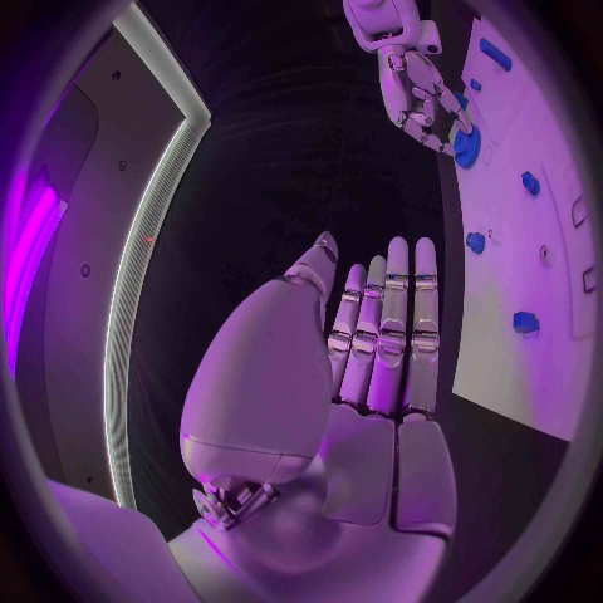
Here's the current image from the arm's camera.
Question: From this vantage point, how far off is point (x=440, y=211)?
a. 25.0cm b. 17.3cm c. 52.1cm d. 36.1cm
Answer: c.

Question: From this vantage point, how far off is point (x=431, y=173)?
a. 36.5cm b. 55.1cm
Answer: b.

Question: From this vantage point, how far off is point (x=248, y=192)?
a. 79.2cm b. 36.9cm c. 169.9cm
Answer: a.

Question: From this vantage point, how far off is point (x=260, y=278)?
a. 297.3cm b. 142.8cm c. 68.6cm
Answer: c.

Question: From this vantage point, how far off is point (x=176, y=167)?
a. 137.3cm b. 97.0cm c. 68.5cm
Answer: b.

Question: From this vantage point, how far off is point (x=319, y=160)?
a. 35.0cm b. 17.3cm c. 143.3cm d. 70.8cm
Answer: d.

